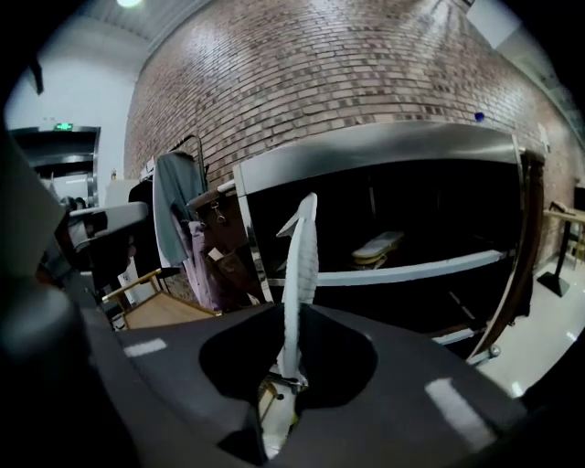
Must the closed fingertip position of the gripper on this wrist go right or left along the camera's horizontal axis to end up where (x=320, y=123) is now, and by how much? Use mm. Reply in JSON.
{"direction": "right", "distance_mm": 148}

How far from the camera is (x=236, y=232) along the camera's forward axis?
38.1 centimetres

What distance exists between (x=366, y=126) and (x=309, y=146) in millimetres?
109

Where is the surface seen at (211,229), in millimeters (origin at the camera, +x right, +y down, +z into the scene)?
(-266, -10, 409)

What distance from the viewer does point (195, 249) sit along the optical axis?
1.832 feet

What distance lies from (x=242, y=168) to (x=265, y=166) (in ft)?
0.20

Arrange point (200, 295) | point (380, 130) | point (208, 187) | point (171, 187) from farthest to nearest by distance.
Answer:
point (208, 187), point (200, 295), point (171, 187), point (380, 130)

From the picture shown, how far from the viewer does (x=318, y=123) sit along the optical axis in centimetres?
61.4

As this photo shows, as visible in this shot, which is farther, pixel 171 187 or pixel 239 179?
pixel 171 187

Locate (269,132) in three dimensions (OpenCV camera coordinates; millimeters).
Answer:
(-142, -583, 687)

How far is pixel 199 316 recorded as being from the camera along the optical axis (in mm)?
408

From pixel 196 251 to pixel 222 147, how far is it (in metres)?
0.70

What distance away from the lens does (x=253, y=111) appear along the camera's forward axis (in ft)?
2.22

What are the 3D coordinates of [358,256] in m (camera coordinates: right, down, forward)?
(0.172, 0.063, 0.344)

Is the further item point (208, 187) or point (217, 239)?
point (208, 187)

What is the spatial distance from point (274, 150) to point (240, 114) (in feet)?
2.65

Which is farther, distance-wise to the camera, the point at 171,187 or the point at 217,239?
the point at 171,187

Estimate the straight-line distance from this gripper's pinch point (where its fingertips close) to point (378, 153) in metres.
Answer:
0.26

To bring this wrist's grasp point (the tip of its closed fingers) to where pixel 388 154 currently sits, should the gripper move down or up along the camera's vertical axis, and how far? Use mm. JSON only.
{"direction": "up", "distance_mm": 184}

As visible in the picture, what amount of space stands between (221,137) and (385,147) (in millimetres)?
1007

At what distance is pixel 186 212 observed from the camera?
0.59 m

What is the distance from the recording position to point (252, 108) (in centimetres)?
67.0

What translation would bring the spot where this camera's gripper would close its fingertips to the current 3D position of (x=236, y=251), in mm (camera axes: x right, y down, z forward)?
(-148, -2, 247)

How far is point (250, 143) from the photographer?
28.72 inches

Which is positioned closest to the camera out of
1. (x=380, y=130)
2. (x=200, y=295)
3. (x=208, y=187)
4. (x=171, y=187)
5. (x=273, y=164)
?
(x=380, y=130)

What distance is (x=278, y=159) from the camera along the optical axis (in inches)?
9.93

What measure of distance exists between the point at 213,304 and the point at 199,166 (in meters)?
0.69
